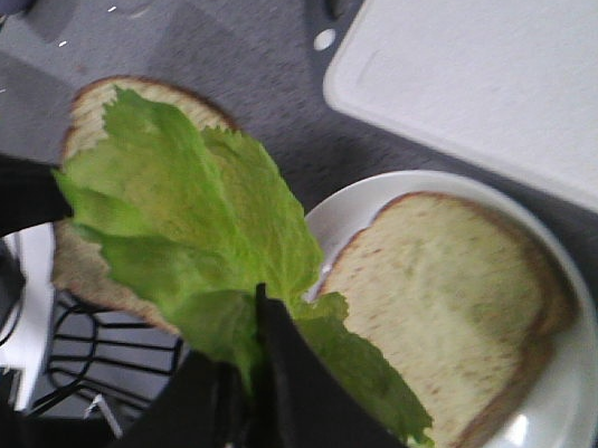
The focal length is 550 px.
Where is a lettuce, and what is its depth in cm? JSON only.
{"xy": [192, 215], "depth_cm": 10.8}
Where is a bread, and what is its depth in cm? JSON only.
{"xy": [448, 286], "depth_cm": 26.3}
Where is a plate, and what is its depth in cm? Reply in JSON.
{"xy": [548, 438], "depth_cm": 22.7}
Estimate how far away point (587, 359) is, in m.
0.220
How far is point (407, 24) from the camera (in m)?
0.353
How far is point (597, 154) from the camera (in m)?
0.251
